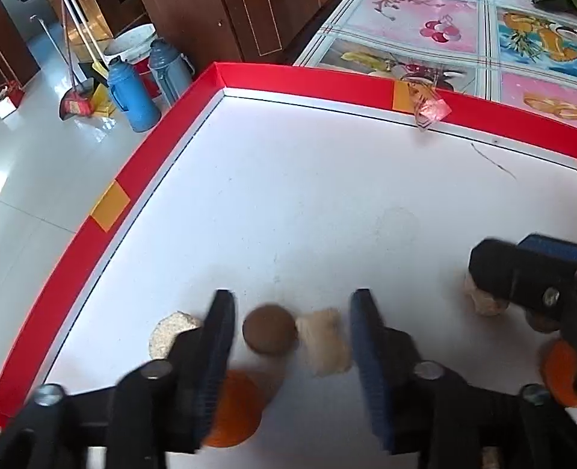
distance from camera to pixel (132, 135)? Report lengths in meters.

Roughly 1.571m.

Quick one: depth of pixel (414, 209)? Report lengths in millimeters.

Roughly 181mm.

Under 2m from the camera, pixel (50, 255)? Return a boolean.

True

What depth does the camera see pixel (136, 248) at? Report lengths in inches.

Roughly 7.6in.

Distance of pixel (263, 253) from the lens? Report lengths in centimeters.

Roughly 18.0cm.

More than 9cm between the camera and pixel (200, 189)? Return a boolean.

True

